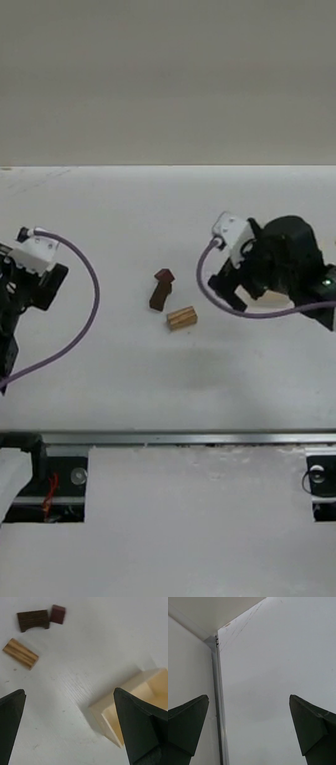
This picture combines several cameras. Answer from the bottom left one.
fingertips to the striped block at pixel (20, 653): 17.5 centimeters.
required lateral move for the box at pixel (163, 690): Right.
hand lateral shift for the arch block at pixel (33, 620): Left: 7.3 centimeters.
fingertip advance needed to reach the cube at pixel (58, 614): 21.8 centimeters.
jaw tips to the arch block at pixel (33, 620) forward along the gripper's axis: 18.4 centimeters.
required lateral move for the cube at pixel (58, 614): Left.
